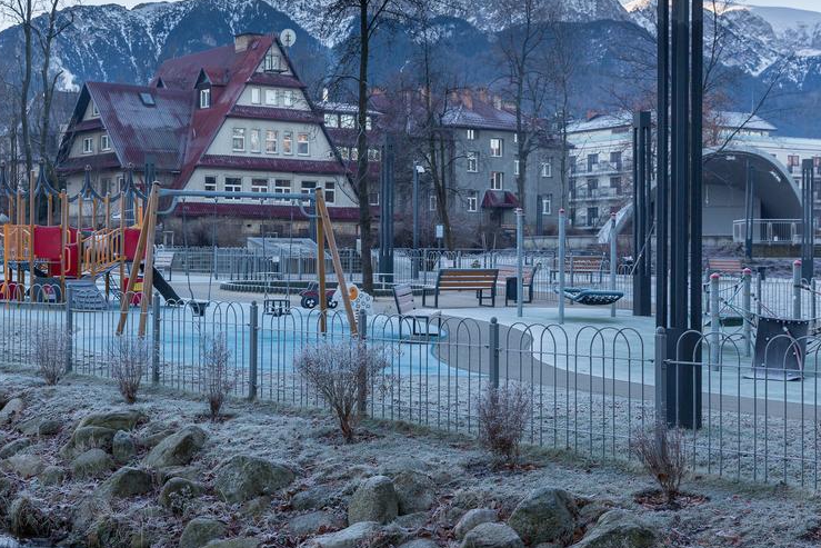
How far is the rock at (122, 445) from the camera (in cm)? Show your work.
Edge pixels: (122, 430), (122, 464)
Real size ≈ 31.6 cm
Apparent size = 464 - 430 = 34 px
Focal length ≈ 1220 px
Depth = focal length × real size / apparent size = 1220 × 31.6 / 34 = 1133.9 cm
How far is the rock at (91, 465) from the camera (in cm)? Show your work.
Edge pixels: (70, 468), (113, 460)
Real size ≈ 39.9 cm
Apparent size = √((113 - 70)² + (468 - 460)²) = 44 px
Depth = focal length × real size / apparent size = 1220 × 39.9 / 44 = 1106.3 cm
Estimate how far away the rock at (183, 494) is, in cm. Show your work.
Edge pixels: (159, 493), (201, 493)
Real size ≈ 34.4 cm
Apparent size = 201 - 159 = 42 px
Depth = focal length × real size / apparent size = 1220 × 34.4 / 42 = 999.2 cm
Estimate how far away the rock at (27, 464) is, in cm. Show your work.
Edge pixels: (7, 466), (44, 466)
Real size ≈ 34.8 cm
Apparent size = 44 - 7 = 37 px
Depth = focal length × real size / apparent size = 1220 × 34.8 / 37 = 1147.5 cm
